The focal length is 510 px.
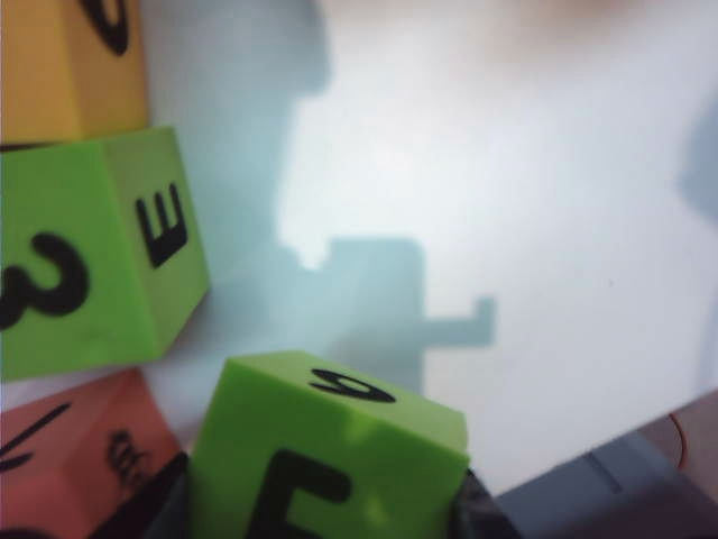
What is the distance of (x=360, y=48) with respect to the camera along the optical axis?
148 millimetres

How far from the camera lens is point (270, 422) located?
3.86 inches

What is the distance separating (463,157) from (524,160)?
0.064ft

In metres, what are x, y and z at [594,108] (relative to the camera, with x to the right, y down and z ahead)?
(0.070, -0.050, 0.158)

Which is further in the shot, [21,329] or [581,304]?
[581,304]

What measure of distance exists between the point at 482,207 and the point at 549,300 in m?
0.042

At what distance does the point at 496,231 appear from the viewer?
0.168 meters

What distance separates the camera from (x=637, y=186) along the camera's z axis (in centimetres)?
16.7

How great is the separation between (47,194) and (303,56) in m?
0.078

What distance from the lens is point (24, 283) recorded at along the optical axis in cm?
11.1

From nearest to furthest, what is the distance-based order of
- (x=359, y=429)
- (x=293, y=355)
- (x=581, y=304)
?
(x=359, y=429), (x=293, y=355), (x=581, y=304)

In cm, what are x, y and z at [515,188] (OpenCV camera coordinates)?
(4.7, -2.7, 16.4)

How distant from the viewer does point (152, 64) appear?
146mm

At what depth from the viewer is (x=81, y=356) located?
0.383ft

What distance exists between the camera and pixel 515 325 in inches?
7.06

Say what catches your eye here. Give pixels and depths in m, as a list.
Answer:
- held block (338, 439): 0.096 m

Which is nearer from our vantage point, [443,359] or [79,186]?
[79,186]
